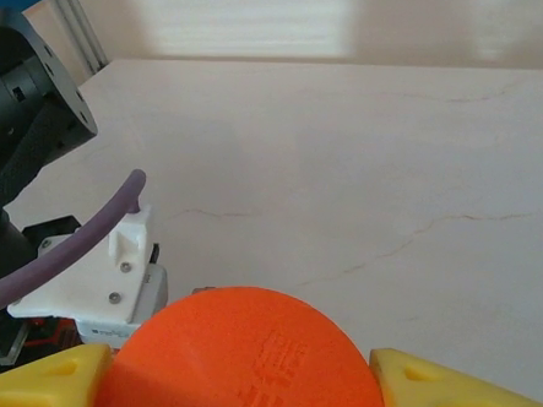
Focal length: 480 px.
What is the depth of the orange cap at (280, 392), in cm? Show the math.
Real size ≈ 4.7 cm
Endpoints: (98, 392), (380, 392)
Apparent size = 380 - 98 = 282 px
Depth = focal length * real size / apparent size = 480 * 4.7 / 282 = 8.0 cm
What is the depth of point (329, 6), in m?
0.600
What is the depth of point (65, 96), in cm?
21.0
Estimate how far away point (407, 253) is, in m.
0.373
